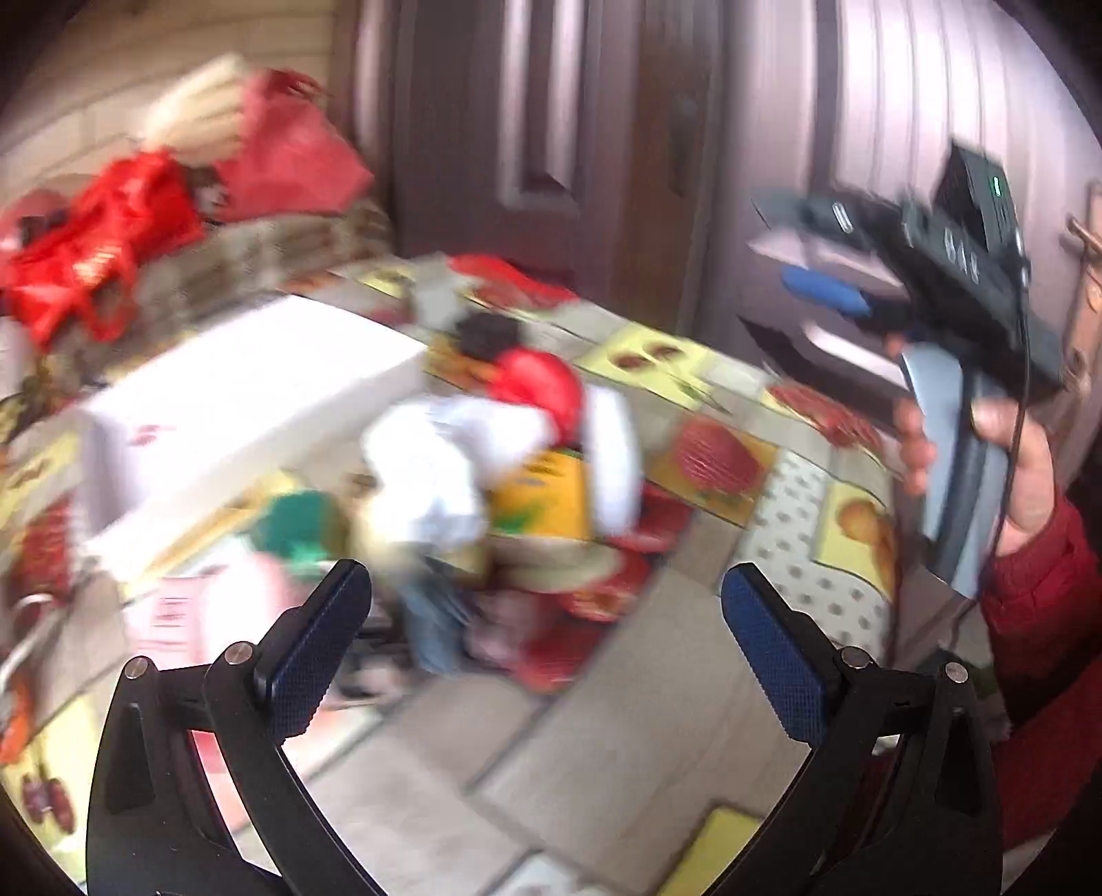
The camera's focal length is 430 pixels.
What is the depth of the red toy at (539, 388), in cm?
28.8
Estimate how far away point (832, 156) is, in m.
0.387
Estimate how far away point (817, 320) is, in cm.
53.0
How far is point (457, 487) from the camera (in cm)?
17.7
